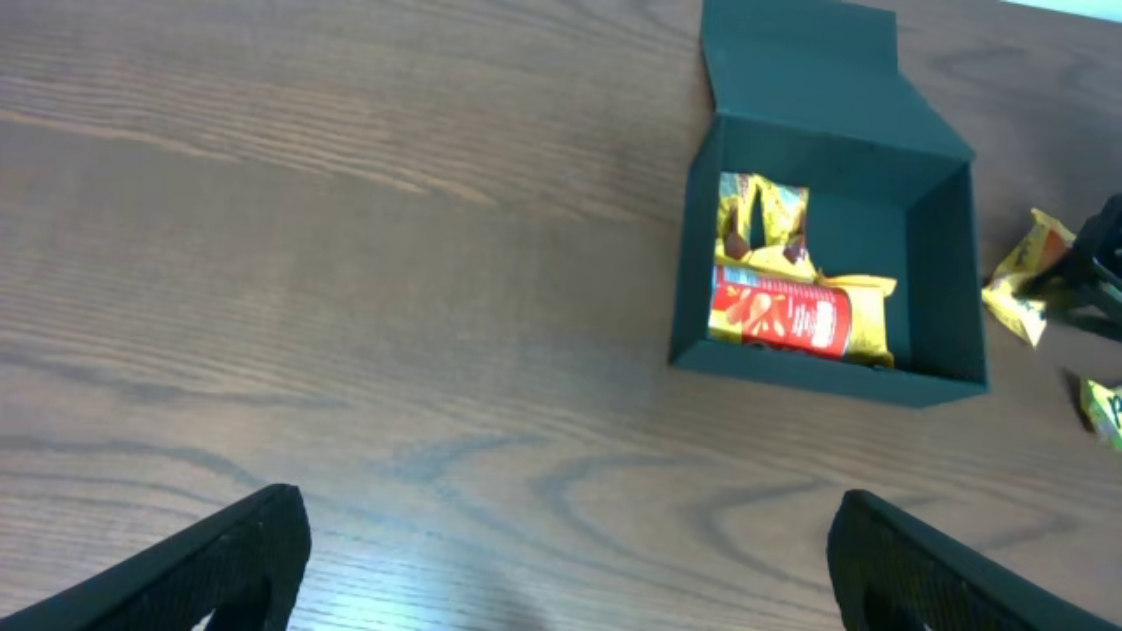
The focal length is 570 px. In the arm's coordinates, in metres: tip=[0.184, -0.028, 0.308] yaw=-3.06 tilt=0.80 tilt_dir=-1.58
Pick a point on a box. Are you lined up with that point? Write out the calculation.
Box: pixel (828, 125)
Going straight down, the gripper lands at: (518, 518)
Gap right in the image ≈ 0.221 m
Gap up in the image ≈ 0.279 m
Image right, in the arm's axes = (cos(yaw), sin(yaw)) = (cos(-3.06), sin(-3.06)) = (-0.997, -0.082)
Image up, in the arm's axes = (-sin(yaw), cos(yaw)) = (0.082, -0.997)
Move = gap right × image right + gap up × image up = 0.221 × (-0.997, -0.082) + 0.279 × (0.082, -0.997) = (-0.197, -0.296) m
Goal = tip + move = (0.184, -0.028) + (-0.197, -0.296) = (-0.013, -0.324) m
Distance to move = √((-0.197)² + (-0.296)²) = 0.356 m
Lined up (within 0.02 m)? 0.356 ≥ 0.02, so no
